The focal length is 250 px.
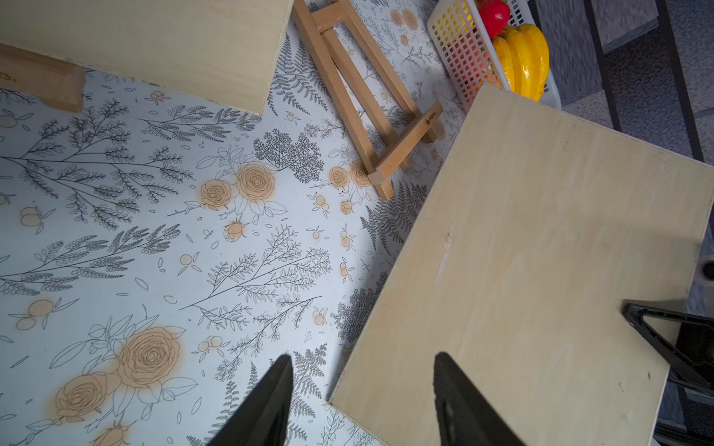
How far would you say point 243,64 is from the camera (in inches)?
7.76

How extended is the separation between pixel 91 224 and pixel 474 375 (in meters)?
0.38

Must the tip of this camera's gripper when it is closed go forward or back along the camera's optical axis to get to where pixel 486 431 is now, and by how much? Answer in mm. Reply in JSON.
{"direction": "back", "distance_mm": 35}

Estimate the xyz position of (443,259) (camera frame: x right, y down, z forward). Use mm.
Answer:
(101, 44, 307)

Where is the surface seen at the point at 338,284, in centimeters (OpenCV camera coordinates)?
(-2.8, 7.4, 31.8)

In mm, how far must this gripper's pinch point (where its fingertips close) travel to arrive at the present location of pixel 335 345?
229

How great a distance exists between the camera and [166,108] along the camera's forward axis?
0.24 metres

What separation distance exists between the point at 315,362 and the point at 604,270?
347 millimetres

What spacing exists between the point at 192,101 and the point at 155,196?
0.321ft

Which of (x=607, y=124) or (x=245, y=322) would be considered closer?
(x=245, y=322)

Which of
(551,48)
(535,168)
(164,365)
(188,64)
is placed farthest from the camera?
(551,48)

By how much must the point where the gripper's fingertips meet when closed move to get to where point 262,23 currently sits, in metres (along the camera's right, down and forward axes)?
(-0.071, -0.184, 0.085)

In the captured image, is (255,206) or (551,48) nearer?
(255,206)

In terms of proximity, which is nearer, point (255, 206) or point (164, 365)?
point (164, 365)

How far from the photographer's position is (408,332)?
293 mm

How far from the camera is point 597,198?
0.31m

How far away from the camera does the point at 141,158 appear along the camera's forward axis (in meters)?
0.22

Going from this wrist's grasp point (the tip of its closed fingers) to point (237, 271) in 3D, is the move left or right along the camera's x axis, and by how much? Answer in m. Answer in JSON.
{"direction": "left", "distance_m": 0.126}

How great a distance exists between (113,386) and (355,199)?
28.5 centimetres

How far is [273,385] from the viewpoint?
7.6 cm

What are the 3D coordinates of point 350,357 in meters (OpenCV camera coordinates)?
(-0.012, 0.148, 0.292)

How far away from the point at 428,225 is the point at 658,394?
0.28 m

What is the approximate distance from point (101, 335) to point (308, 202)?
209mm

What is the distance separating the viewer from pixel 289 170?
11.87 inches

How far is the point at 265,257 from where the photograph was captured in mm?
273

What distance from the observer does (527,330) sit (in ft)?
0.92

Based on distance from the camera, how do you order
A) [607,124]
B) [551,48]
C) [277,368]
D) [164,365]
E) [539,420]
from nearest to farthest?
[277,368] < [164,365] < [539,420] < [607,124] < [551,48]
